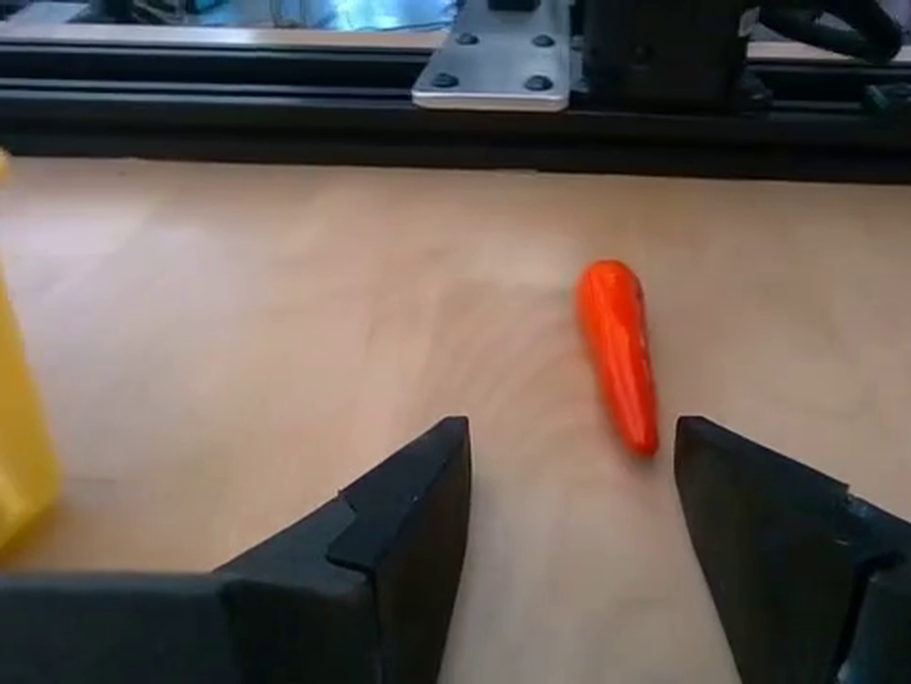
* **gripper opening for the slim orange-red carrot at x=610, y=285:** 1.2 cm
* **the slim orange-red carrot at x=610, y=285 distance from lens:** 14.1 cm
